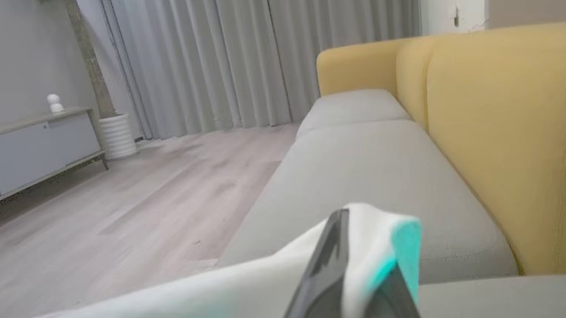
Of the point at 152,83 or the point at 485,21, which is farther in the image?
the point at 152,83

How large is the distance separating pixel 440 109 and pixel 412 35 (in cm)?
253.0

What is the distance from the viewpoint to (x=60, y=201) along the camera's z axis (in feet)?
8.36

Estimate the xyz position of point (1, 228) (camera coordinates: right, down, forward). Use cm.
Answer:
(-154.6, 39.5, 224.8)

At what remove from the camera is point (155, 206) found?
212.2 centimetres

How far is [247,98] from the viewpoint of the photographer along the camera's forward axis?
3.91 m

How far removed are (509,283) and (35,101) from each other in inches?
131.39

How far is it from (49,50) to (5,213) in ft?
4.39

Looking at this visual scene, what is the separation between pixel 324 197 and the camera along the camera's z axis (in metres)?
0.83

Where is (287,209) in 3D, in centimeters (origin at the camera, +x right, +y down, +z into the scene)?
(1.1, 11.4, 82.3)

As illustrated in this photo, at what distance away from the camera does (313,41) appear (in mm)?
3655

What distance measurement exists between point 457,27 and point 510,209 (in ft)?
5.88

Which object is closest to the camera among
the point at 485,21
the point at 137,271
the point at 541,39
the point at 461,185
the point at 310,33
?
the point at 541,39

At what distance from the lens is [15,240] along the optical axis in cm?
202.0

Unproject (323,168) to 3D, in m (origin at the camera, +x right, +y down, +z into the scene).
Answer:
(0.115, 0.027, 1.040)

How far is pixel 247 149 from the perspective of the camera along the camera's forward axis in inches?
119.87

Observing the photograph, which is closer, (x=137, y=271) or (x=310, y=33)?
(x=137, y=271)

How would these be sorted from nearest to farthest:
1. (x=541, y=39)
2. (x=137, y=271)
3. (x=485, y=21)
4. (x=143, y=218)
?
(x=541, y=39) < (x=137, y=271) < (x=485, y=21) < (x=143, y=218)

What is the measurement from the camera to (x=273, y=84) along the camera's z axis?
382.2 cm

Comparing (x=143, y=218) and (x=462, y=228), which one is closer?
(x=462, y=228)

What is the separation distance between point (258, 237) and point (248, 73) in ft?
10.71

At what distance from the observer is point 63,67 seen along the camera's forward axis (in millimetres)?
3289

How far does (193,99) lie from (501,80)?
3.62 m
